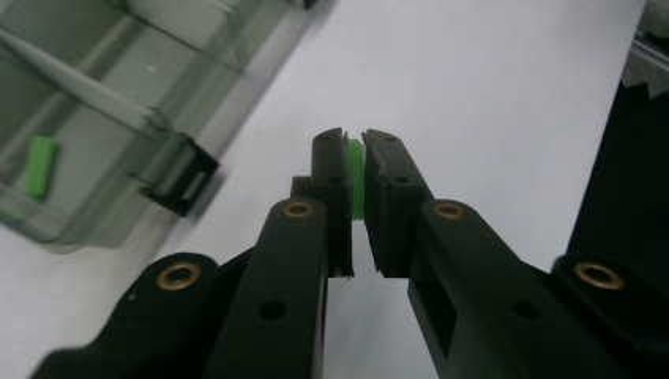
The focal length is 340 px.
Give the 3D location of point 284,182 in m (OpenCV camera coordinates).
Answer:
(-0.021, -0.003, 0.153)

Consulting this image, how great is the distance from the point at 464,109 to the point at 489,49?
0.140 ft

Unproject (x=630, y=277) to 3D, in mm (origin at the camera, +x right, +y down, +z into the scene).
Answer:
(55, 16, 62)

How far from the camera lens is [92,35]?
0.150 metres

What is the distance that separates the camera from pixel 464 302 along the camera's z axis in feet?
0.197

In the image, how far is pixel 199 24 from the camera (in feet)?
0.461

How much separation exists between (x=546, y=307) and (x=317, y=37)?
0.160 m

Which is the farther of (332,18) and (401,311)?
(332,18)

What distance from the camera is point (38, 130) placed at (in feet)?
0.472

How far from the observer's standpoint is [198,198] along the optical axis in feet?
0.459

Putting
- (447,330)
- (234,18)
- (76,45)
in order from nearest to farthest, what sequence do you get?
(447,330)
(234,18)
(76,45)

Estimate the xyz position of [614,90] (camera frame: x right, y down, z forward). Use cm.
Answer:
(16.0, -5.6, 19.2)

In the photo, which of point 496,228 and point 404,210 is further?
point 496,228

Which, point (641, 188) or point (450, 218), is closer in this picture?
point (450, 218)

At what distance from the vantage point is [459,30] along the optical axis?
188 millimetres

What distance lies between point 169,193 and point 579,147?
0.199m

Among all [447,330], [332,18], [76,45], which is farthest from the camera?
[332,18]

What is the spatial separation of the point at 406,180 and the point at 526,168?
0.115 metres

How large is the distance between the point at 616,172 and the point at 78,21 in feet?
0.892

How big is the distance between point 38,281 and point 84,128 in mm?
65

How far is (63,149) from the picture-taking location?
144 millimetres

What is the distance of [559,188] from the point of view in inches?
6.74

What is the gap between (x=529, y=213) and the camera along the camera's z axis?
0.543 feet
